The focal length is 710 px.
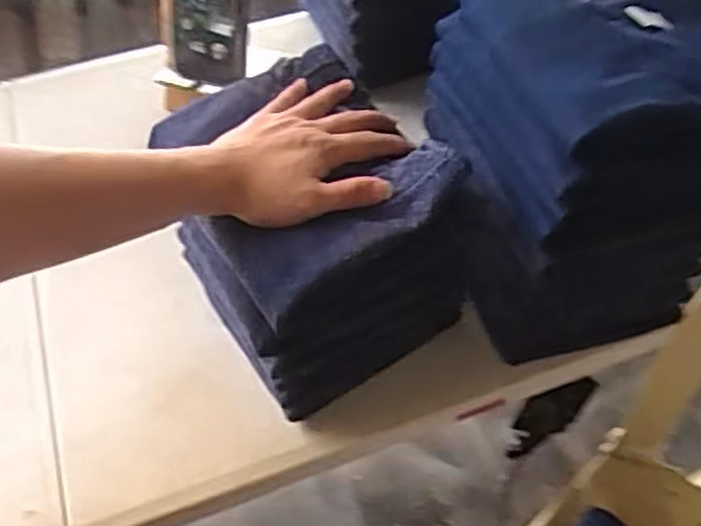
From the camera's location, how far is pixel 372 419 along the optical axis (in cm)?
66.8

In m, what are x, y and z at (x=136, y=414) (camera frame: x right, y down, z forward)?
(-0.201, 0.143, 0.680)

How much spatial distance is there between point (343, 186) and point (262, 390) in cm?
25.6

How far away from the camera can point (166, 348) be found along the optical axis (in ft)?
2.359

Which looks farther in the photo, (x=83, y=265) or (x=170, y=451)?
(x=83, y=265)

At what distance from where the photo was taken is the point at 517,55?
0.508 m

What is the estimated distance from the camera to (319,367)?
1.957 feet

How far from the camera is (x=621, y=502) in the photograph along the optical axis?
3.207 ft

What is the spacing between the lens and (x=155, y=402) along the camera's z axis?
27.06 inches

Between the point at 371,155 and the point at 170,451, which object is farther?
the point at 170,451

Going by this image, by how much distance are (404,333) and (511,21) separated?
0.276 metres

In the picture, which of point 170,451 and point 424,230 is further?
point 170,451

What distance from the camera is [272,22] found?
3.378 feet

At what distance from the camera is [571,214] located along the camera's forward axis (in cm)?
50.1

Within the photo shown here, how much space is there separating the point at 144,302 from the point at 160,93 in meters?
0.292

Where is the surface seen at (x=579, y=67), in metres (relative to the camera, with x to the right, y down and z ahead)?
(0.154, -0.131, 0.474)

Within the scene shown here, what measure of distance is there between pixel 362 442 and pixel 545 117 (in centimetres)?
34.3

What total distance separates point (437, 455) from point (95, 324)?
91.2cm

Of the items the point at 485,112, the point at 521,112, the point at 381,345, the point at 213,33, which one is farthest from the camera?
the point at 213,33

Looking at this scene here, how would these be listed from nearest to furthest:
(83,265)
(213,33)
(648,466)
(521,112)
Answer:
(521,112) < (83,265) < (213,33) < (648,466)

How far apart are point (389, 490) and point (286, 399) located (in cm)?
90.3

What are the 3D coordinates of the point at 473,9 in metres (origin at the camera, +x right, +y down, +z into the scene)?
(0.097, -0.199, 0.556)

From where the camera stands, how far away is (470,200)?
0.532m
